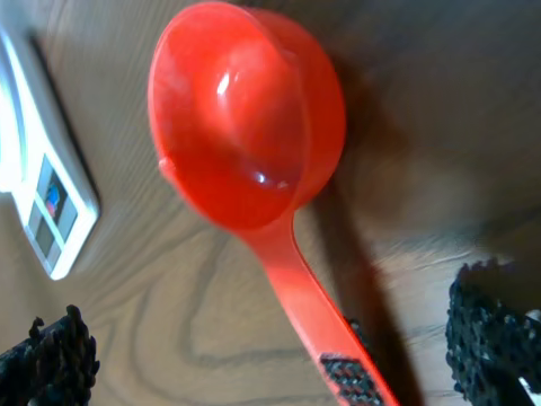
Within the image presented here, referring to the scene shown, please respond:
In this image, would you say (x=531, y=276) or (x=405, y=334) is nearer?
(x=531, y=276)

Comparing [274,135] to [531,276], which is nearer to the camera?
[531,276]

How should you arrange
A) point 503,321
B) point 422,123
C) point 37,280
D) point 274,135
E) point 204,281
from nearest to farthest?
1. point 503,321
2. point 422,123
3. point 274,135
4. point 204,281
5. point 37,280

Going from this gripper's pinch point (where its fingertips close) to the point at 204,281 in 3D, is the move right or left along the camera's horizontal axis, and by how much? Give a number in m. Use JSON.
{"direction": "left", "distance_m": 0.031}

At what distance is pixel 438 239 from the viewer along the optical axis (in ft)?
0.330

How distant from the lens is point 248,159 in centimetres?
12.5

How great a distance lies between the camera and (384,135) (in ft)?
0.344

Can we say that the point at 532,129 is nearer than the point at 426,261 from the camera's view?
Yes

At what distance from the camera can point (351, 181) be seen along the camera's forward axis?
0.116 m

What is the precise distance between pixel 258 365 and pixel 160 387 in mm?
124

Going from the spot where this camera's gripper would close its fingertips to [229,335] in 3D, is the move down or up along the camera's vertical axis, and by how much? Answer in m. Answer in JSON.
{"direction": "down", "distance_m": 0.031}

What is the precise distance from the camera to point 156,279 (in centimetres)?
22.4

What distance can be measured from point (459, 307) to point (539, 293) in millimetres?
18

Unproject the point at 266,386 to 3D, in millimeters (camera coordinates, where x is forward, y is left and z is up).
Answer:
(169, 2, -85)

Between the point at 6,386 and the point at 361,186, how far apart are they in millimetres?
100

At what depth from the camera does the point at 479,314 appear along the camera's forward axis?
0.271 ft

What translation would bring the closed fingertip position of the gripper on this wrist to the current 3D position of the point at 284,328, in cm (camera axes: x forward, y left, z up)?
(5.7, -0.9, -1.8)

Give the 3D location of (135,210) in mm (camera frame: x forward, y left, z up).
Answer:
(225, 84, -5)

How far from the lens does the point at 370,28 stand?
0.101m

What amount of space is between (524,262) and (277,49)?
0.081 meters

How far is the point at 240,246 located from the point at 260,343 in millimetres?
45

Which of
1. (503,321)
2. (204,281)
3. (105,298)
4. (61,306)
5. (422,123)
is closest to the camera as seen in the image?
(503,321)

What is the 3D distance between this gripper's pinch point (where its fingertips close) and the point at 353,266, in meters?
0.043

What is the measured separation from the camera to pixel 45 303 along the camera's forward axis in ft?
1.529

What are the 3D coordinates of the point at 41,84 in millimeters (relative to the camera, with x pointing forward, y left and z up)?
(277, 179, 93)

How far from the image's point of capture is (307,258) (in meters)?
0.136

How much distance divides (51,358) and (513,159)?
116mm
